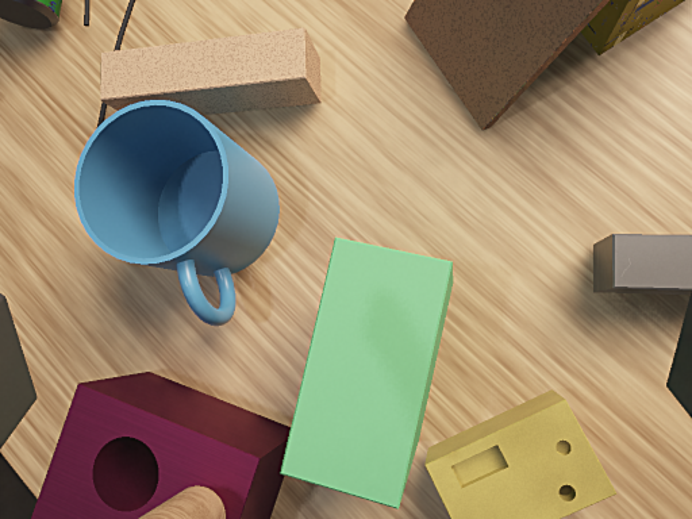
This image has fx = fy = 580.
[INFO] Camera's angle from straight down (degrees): 12
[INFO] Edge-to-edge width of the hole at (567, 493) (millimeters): 8
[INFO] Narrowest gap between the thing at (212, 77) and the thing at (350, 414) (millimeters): 118
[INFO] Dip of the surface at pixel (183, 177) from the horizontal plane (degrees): 0
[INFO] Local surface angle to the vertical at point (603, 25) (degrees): 0
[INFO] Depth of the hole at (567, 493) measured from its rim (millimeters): 11
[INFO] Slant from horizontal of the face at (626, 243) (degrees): 0
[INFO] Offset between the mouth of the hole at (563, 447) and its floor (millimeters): 5
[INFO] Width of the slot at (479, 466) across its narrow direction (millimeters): 13
